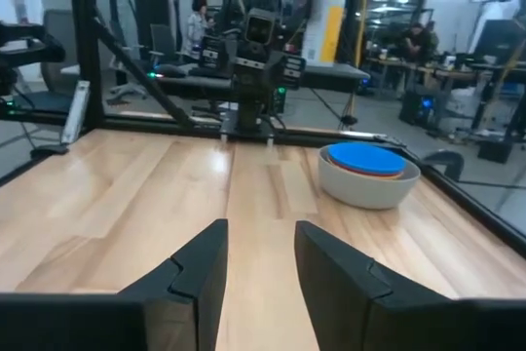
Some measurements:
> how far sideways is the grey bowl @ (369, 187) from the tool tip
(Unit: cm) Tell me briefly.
Probably 18.3 cm right.
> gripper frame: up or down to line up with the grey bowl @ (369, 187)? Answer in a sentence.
Go down.
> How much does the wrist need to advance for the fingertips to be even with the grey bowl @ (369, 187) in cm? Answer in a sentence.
I'd say 33.6 cm.
